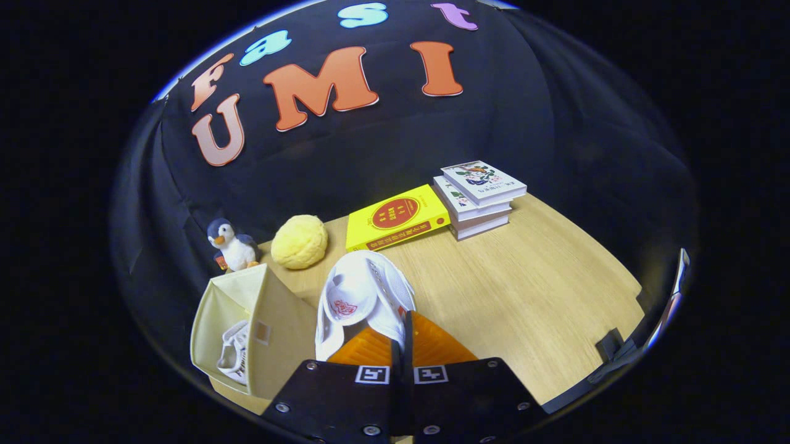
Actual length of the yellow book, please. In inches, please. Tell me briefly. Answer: Somewhere around 10.4 inches.
